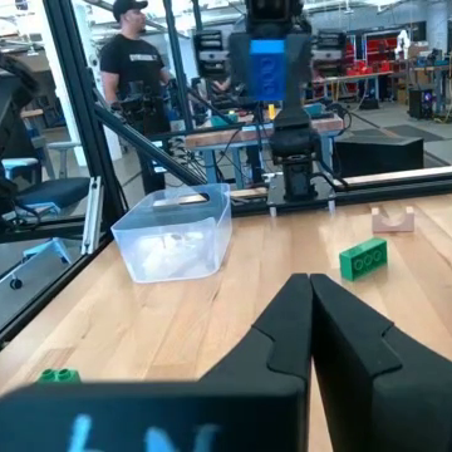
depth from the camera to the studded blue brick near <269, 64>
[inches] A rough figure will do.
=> 18in from the camera.
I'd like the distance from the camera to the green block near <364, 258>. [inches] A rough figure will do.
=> Approximately 19in.
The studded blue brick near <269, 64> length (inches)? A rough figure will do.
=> Around 3in, longest side.
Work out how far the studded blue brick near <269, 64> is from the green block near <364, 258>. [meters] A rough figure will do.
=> Approximately 0.25m.
